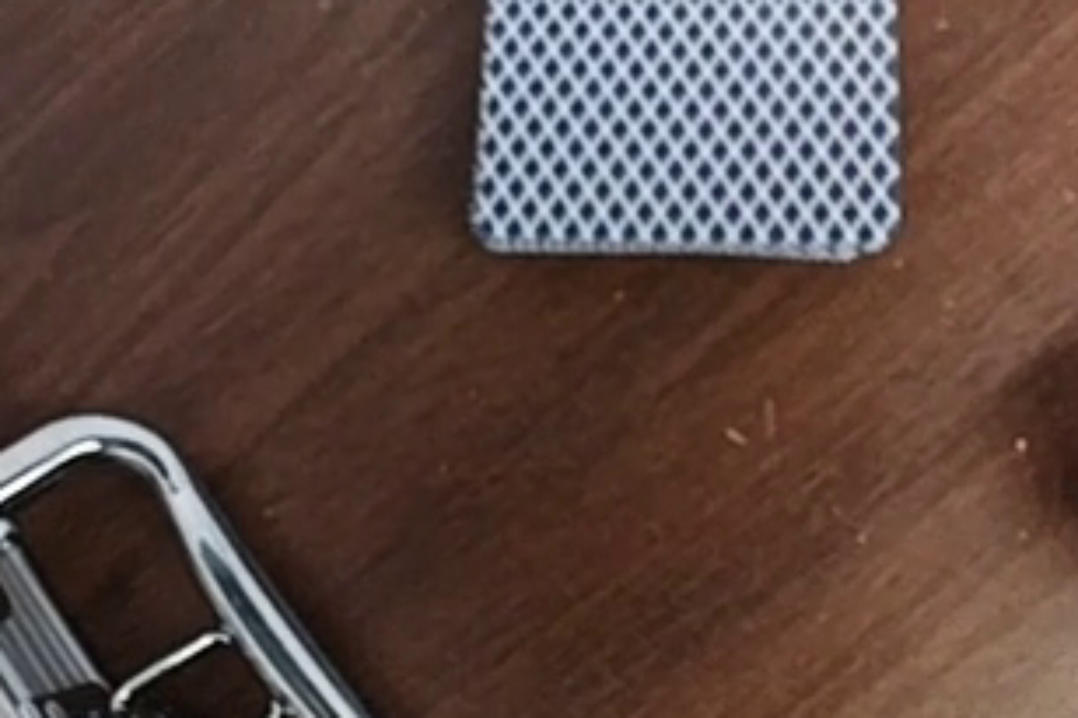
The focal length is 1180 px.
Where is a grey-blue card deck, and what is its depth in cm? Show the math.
Location: (691, 5)
Opposite edges: (488, 3), (897, 3)
Size in the image = 897 - 488 = 409 px
Real size ~ 6.3 cm
Depth = focal length * real size / size in the image = 1180 * 6.3 / 409 = 18.2 cm
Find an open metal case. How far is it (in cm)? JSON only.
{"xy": [15, 639], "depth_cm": 17.2}
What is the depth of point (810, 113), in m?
0.17
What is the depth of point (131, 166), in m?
0.20
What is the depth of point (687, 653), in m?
0.18
